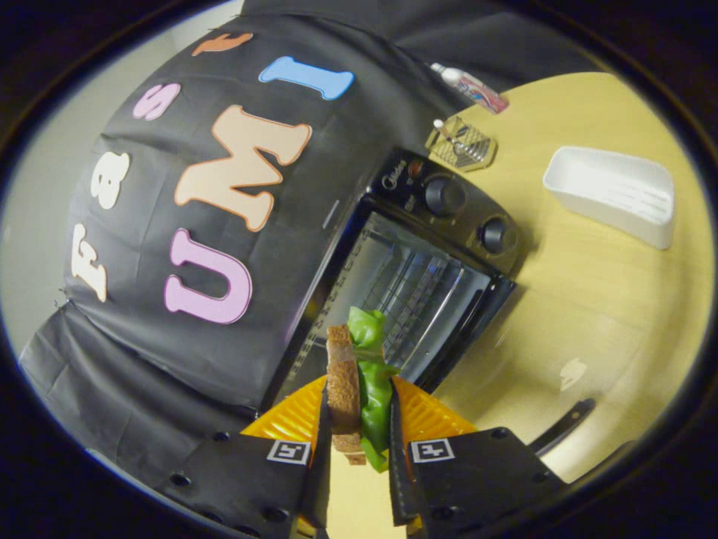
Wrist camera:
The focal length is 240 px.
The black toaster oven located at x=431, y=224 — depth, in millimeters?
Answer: ~180 mm
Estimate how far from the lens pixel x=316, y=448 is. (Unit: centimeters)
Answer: ~6.1 cm
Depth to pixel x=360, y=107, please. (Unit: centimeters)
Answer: ~58.2 cm
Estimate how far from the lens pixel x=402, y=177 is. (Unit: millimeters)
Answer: ~165 mm
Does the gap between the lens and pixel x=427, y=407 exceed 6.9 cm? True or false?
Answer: true
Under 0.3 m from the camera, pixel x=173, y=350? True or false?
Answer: false
